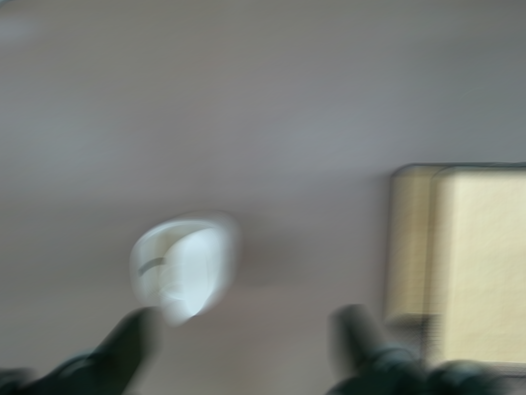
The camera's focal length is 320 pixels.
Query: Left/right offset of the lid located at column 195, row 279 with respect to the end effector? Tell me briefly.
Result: Maybe 9.1 cm to the left.
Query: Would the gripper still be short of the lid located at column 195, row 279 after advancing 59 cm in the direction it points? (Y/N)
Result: N.
